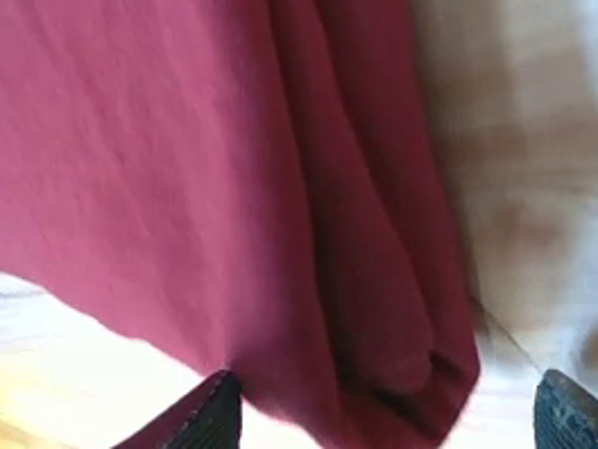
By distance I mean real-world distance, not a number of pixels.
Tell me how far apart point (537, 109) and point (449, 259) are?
0.090 feet

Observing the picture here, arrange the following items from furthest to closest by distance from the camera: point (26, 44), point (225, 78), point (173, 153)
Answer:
point (26, 44) → point (173, 153) → point (225, 78)

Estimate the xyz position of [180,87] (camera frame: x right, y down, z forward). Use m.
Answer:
(-0.017, -0.020, 0.134)

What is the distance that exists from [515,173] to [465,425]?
2.55 inches

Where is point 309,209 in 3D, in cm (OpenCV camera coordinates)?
(0.2, -0.2, 13.2)

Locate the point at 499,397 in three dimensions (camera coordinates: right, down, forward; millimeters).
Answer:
(38, 33, 164)

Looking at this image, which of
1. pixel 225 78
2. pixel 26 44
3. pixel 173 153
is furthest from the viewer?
pixel 26 44

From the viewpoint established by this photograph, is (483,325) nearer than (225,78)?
No

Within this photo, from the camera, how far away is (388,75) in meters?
0.131

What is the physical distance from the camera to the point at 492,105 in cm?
13.2

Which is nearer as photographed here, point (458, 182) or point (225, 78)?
point (225, 78)

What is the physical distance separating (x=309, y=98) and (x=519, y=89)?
1.21 inches

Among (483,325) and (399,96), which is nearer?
(399,96)

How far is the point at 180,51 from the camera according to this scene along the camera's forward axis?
0.427ft

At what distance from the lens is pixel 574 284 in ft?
0.448

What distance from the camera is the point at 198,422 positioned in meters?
0.117

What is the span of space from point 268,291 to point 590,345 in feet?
0.177

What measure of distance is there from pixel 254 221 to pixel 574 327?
5.6 cm

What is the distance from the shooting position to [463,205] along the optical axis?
0.146 meters

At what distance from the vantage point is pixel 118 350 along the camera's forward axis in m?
0.301

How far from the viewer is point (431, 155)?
0.451 feet

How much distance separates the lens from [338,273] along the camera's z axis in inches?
5.25

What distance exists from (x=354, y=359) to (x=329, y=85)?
1.68 inches
